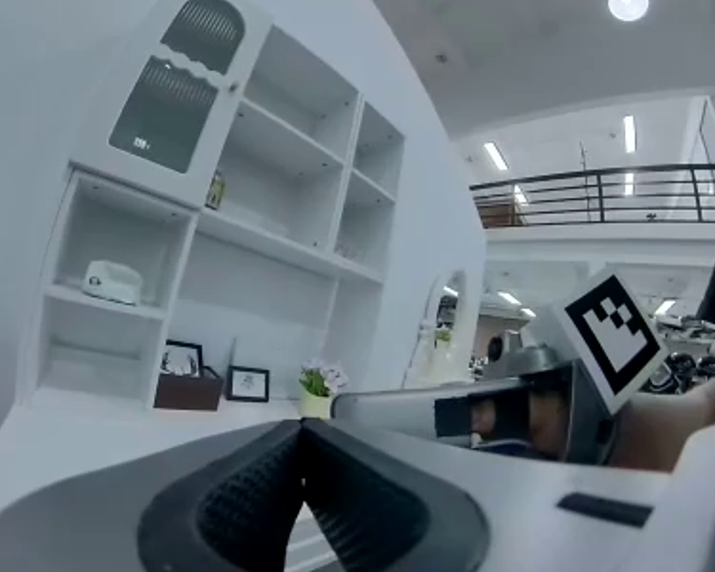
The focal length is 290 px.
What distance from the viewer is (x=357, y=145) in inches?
47.47

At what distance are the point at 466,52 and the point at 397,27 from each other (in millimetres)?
1167

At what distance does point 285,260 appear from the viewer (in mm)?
1002

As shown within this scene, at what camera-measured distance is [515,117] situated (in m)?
4.49

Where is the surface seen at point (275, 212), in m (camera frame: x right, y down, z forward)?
(-0.287, -0.264, 0.974)

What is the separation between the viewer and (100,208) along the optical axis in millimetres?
555

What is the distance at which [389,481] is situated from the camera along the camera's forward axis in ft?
0.22

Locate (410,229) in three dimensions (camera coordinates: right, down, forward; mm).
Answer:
(297, -305, 1583)

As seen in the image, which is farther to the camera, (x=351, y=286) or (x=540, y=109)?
(x=540, y=109)

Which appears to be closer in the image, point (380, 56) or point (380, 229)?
point (380, 229)

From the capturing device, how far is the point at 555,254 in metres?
3.81

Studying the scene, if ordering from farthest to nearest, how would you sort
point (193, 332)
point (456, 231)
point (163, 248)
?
point (456, 231), point (193, 332), point (163, 248)

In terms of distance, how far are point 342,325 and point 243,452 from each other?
1.10 metres

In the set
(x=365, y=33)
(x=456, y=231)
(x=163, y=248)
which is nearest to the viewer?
(x=163, y=248)

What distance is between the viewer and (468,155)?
5.68 m

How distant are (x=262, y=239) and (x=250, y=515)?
74.2 centimetres

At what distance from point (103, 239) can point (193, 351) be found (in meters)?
0.43

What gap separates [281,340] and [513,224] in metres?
4.70

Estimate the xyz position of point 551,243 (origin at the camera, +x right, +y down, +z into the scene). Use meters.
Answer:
(2.773, -0.568, 3.850)

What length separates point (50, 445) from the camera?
0.911 feet

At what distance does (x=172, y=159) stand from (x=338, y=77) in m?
0.67

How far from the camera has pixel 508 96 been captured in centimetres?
425.4

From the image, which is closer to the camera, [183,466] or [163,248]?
[183,466]
